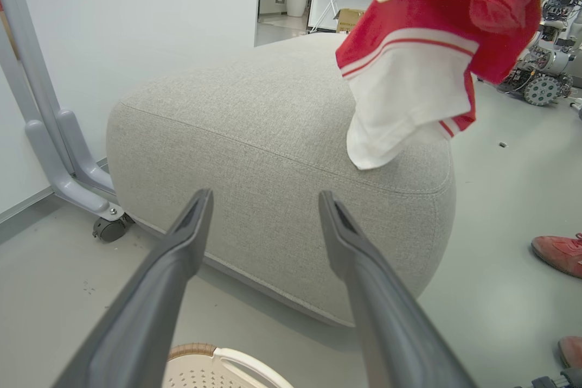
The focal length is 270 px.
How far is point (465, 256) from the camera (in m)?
0.647
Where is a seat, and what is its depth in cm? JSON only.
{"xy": [257, 176], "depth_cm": 33.3}
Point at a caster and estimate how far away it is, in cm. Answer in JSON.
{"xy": [108, 227], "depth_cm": 57.5}
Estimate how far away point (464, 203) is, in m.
0.821
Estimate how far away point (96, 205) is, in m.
0.584
